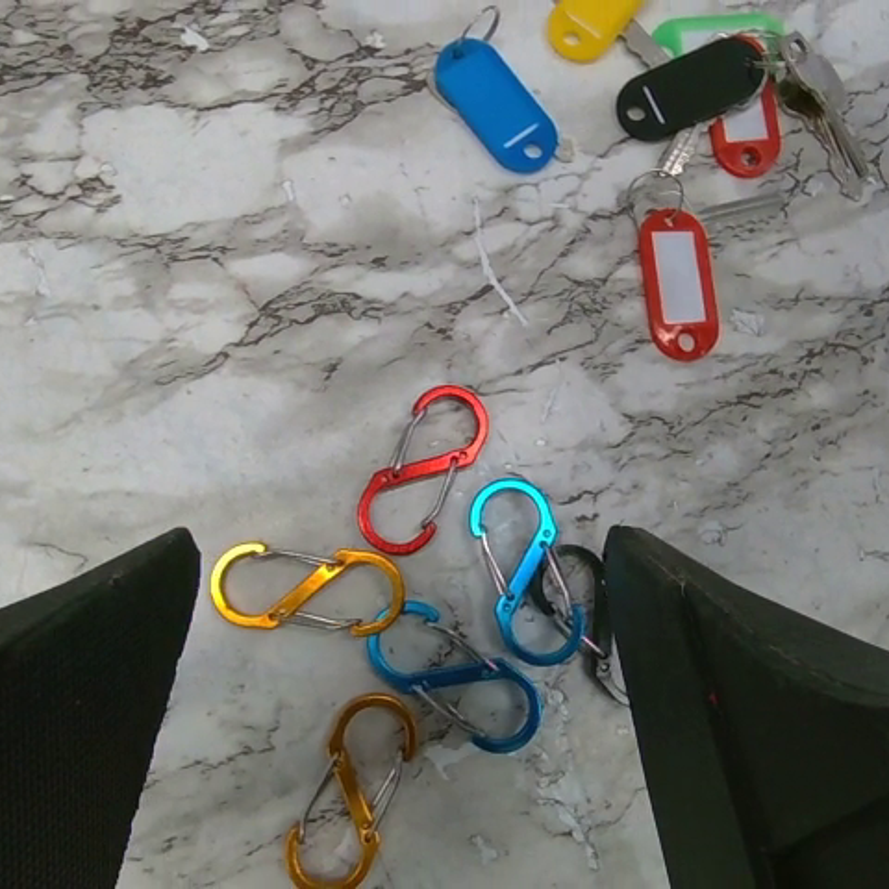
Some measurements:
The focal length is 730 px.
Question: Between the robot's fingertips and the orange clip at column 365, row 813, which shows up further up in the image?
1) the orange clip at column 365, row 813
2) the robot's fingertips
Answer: 2

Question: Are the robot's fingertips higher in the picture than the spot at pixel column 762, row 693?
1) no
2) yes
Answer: 2

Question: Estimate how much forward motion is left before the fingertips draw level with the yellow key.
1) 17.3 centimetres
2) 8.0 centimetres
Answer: 1

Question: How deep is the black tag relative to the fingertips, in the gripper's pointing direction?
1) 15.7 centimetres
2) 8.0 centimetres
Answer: 1

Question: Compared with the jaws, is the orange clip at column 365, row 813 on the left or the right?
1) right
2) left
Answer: 2

